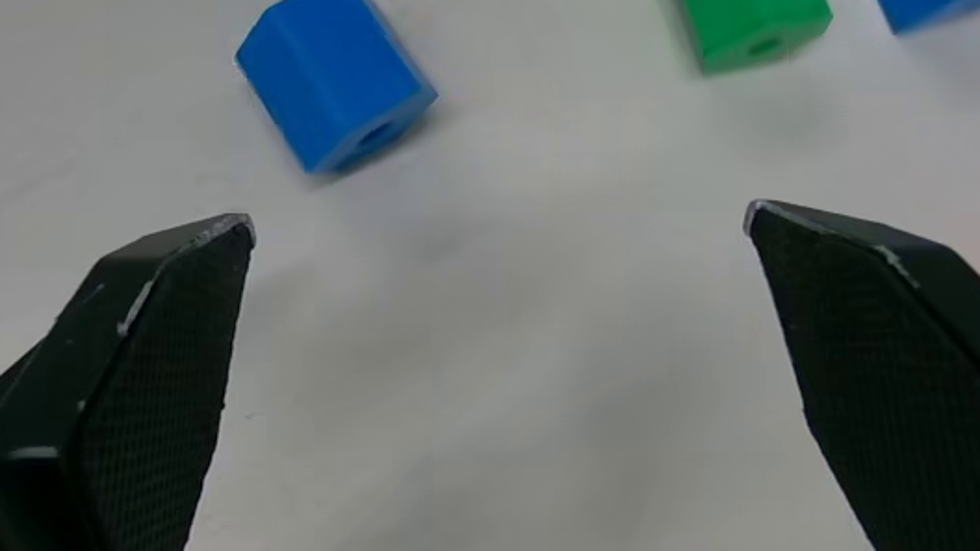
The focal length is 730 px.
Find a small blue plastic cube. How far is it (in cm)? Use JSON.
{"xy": [340, 86], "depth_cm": 13.7}
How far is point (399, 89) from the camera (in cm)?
14.0
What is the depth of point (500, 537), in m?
0.131
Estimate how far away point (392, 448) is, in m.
0.132
